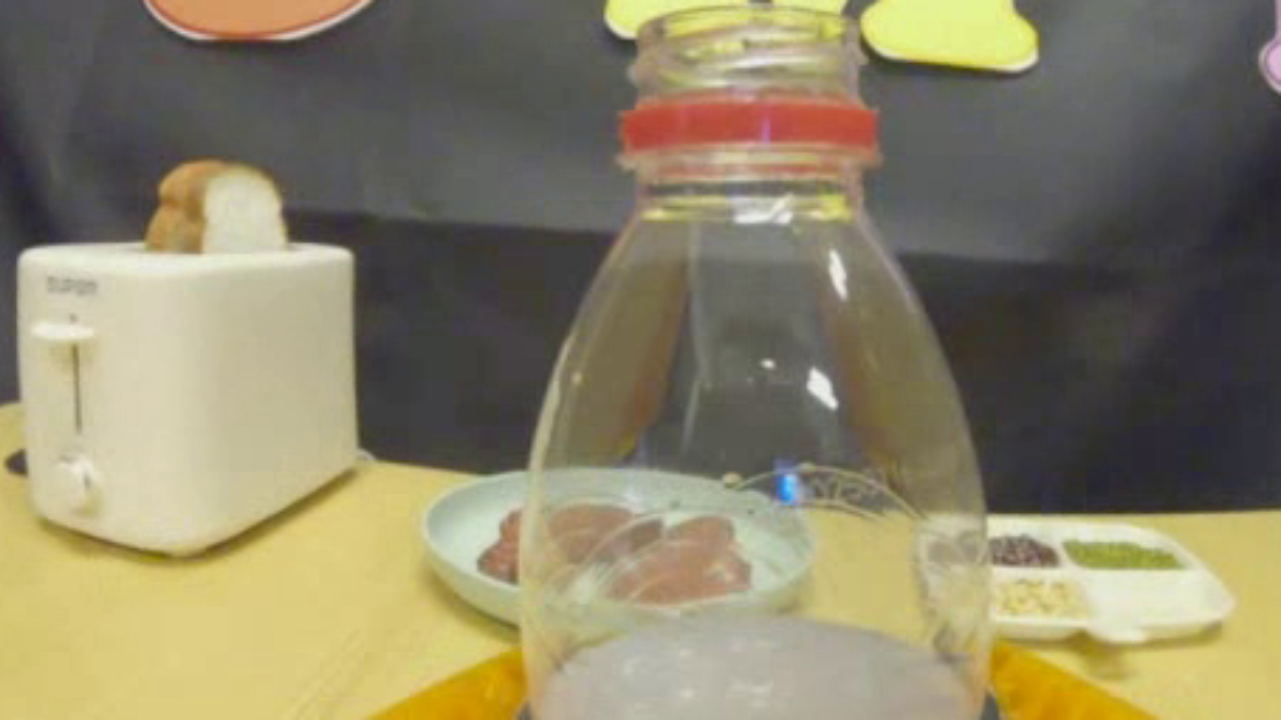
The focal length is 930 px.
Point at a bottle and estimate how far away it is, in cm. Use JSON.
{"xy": [757, 512], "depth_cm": 9.7}
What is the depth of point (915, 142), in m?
0.676
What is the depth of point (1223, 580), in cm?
43.4
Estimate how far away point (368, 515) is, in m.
0.458
